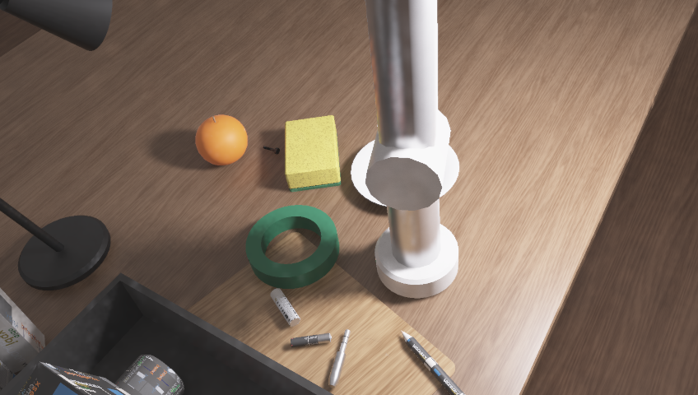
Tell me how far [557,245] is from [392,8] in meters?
0.405

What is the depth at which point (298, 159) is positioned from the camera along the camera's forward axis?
857 mm

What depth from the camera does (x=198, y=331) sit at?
2.167 ft

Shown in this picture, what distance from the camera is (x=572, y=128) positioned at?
884 millimetres

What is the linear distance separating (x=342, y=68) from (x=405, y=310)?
1.599ft

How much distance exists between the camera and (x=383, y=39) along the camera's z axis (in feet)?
1.633

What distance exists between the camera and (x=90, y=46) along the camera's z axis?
2.243ft

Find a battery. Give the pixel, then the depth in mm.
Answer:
[285, 307], 722 mm

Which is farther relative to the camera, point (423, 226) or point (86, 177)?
point (86, 177)

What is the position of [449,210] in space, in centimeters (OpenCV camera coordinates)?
(13.0, 1.6, 81.0)

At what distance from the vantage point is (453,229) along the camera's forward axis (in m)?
0.788

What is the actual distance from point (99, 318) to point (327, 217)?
290mm

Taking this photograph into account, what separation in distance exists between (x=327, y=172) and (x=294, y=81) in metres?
0.262

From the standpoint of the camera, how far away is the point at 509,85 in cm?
96.7

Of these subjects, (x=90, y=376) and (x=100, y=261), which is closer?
(x=90, y=376)

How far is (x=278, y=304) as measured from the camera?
0.728 meters

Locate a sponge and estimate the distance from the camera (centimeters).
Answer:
(311, 154), 86.0 centimeters

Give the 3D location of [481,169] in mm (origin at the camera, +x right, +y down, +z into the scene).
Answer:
(180, -37, 852)

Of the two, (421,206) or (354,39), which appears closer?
(421,206)

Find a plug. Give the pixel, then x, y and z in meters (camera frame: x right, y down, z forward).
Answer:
(338, 361), at (-0.011, 0.176, 0.670)
